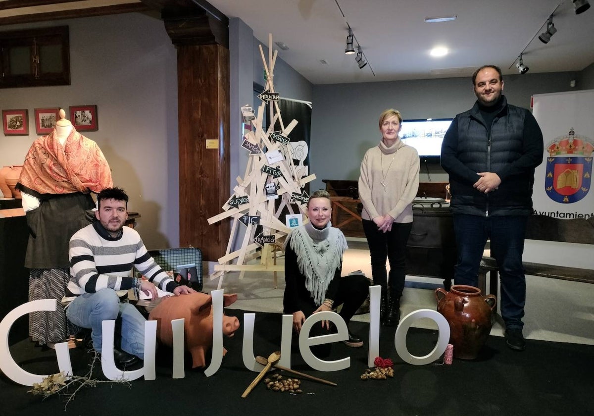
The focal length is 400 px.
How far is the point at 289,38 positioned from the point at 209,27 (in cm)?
123

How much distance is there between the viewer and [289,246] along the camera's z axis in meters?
2.07

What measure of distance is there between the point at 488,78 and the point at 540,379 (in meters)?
1.50

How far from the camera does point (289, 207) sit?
3279 mm

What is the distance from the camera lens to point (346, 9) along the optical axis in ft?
11.8

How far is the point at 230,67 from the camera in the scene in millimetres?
3807

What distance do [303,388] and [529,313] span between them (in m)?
1.88

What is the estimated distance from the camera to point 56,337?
214 centimetres

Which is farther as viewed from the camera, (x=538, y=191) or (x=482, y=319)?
(x=538, y=191)

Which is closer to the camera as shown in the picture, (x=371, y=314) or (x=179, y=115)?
(x=371, y=314)

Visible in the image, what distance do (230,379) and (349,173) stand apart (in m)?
5.44

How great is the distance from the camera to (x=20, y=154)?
14.2ft

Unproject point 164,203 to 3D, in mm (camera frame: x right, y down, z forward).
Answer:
(-1310, -42, 3945)

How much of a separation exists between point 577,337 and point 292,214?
79.8 inches

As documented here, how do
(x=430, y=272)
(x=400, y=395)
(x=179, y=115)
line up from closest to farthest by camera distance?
1. (x=400, y=395)
2. (x=430, y=272)
3. (x=179, y=115)

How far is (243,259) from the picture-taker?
10.4 ft

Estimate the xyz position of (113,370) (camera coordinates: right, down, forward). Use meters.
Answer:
(-0.79, 0.70, 1.72)

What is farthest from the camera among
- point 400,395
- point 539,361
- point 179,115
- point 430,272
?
point 179,115

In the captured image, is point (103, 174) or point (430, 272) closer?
point (103, 174)

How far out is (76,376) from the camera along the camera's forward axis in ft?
5.72

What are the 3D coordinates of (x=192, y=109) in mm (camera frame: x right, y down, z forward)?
(-969, -918, 3707)

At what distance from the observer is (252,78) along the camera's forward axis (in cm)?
411

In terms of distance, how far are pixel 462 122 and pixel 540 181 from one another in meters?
2.51
